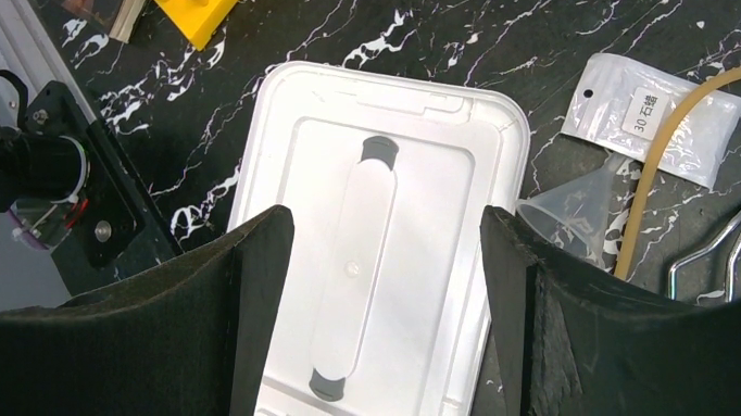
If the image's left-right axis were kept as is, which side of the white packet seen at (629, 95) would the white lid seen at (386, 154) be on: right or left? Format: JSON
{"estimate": "left"}
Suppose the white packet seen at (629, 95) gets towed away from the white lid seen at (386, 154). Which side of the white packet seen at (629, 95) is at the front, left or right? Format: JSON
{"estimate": "right"}
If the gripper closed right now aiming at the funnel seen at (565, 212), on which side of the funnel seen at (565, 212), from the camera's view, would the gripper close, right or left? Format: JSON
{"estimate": "left"}
